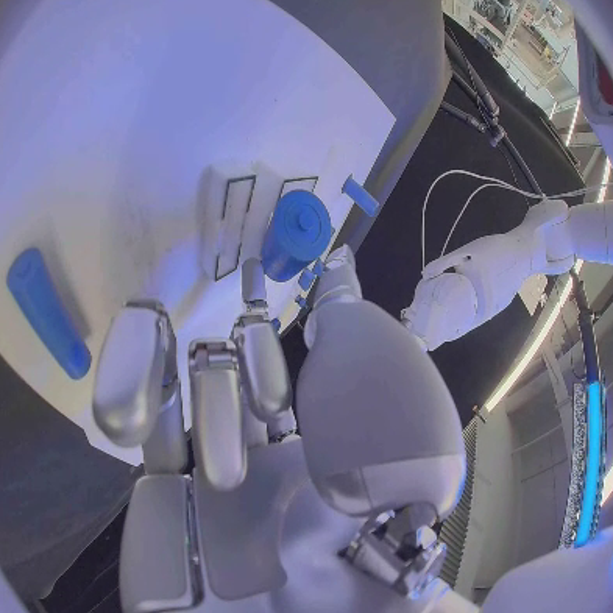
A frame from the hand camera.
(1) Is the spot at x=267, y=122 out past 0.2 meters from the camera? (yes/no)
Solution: no
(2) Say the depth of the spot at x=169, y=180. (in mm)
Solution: 69 millimeters
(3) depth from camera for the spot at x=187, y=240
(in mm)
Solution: 98 millimeters
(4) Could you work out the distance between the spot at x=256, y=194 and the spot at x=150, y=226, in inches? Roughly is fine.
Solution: 2 inches
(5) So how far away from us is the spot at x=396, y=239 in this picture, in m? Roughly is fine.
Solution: 0.69 meters
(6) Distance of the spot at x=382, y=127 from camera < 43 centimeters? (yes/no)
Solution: yes
